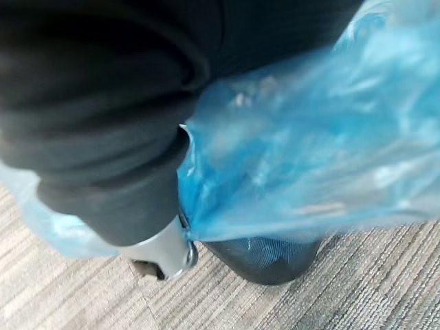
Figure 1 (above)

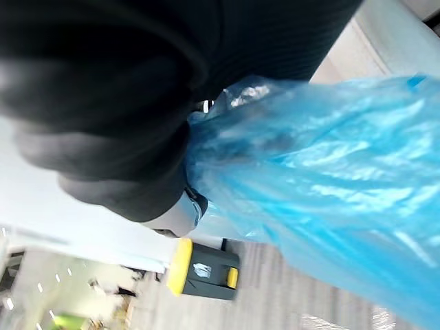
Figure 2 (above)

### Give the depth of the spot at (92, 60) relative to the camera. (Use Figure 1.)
8.5 centimeters.

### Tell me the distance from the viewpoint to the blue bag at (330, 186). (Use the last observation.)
7.7 centimeters.

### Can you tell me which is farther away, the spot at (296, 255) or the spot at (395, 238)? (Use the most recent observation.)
The spot at (296, 255).

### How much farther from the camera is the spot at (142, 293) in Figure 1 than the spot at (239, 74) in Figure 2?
28.3 centimeters.

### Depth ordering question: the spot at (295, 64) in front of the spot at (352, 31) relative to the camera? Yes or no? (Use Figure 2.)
Yes.

